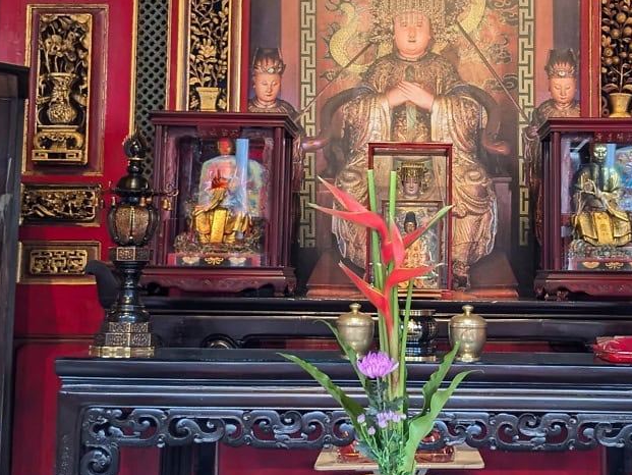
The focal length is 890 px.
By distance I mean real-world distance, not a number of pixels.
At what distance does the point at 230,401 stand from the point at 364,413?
136 cm

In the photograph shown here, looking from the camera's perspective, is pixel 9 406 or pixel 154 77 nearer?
pixel 9 406

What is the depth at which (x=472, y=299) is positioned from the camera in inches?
160

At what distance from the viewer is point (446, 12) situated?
447cm

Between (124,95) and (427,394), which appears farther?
(124,95)

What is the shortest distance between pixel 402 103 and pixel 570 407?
2160 millimetres

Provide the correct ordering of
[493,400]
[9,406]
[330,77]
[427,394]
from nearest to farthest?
1. [427,394]
2. [493,400]
3. [9,406]
4. [330,77]

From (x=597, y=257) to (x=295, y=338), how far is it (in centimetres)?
144

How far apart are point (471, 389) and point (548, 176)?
1.61 meters

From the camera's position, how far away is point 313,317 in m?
3.80

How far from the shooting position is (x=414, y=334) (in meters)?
3.02

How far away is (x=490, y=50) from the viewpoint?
4.44 metres

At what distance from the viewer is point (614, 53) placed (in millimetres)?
4307

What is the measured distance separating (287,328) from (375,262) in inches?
97.7

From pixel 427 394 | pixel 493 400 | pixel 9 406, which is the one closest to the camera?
pixel 427 394

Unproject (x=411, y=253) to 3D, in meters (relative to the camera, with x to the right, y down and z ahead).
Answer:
(0.43, 0.07, 3.97)

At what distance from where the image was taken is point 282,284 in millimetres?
4012

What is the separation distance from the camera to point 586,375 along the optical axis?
270 cm

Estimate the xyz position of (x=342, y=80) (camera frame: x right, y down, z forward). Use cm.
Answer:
(14, -80, 451)

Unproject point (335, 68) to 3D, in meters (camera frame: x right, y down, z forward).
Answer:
(0.10, -0.86, 4.53)

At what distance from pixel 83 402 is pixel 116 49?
226 centimetres

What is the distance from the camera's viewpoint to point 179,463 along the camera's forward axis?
12.0ft

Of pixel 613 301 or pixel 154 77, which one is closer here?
pixel 613 301
